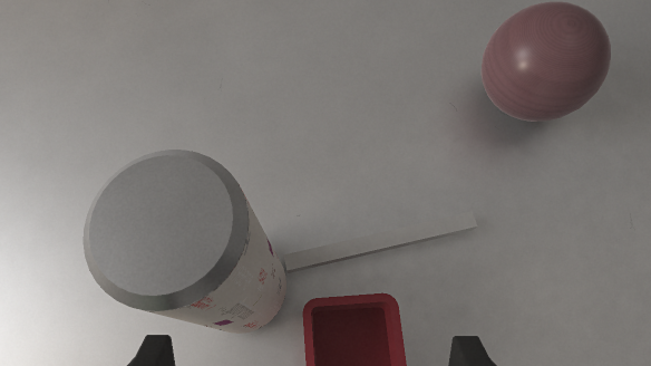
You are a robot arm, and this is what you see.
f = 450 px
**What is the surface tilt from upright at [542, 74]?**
40°.

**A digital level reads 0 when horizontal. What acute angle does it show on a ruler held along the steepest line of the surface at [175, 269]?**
0°.

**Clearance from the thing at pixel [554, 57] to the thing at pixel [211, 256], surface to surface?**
16 cm.

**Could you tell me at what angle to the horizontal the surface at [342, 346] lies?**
0°.

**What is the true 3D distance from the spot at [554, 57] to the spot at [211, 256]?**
21 cm.

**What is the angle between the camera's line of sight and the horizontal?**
68°.

